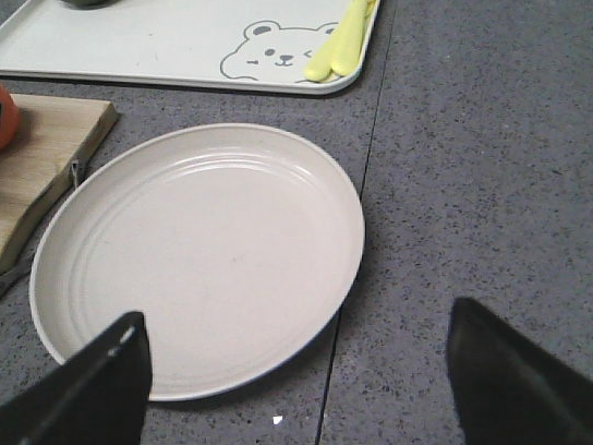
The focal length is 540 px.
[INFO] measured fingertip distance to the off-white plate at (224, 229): 24.1 cm
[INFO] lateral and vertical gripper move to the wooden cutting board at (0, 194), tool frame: 21.2 cm to the left; 6.1 cm down
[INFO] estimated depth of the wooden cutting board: 38.2 cm
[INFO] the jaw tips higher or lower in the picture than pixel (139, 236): lower
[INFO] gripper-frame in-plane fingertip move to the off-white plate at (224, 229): 5.1 cm to the left; 7.2 cm down
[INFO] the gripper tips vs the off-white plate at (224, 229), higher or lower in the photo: lower
